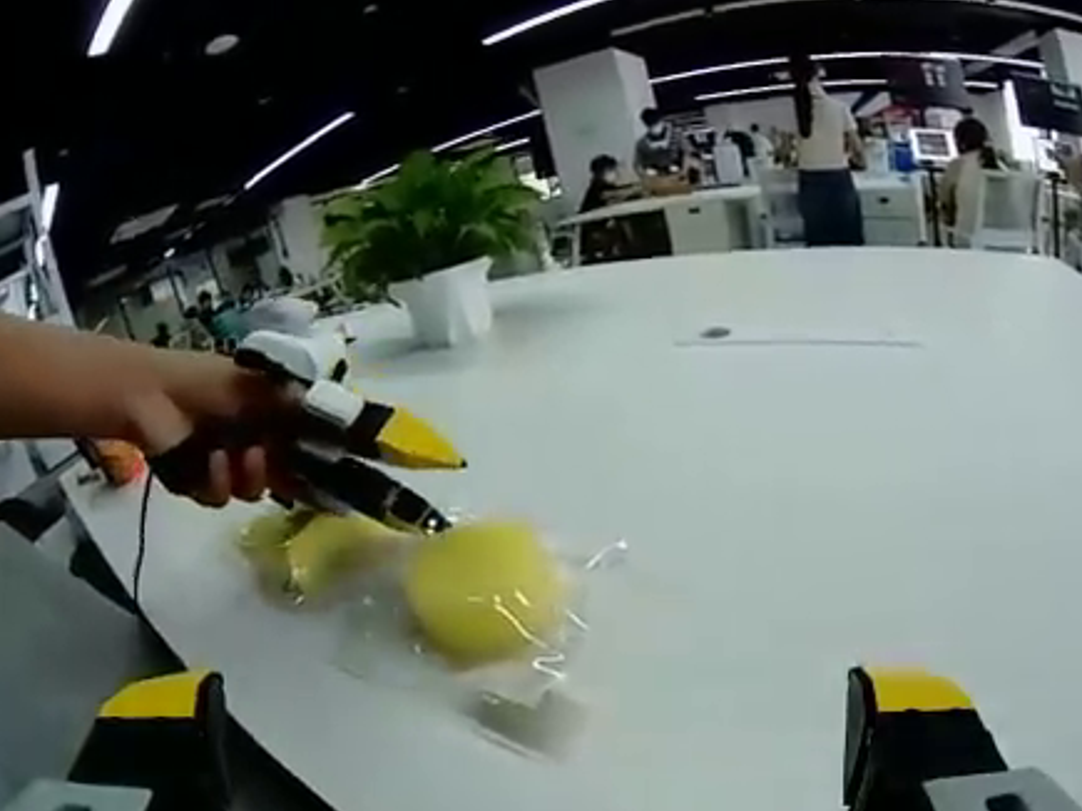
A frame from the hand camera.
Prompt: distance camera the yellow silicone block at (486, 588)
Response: 9.9 inches

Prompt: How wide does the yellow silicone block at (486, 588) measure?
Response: 3.1 inches

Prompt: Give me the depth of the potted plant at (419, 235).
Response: 29.3 inches

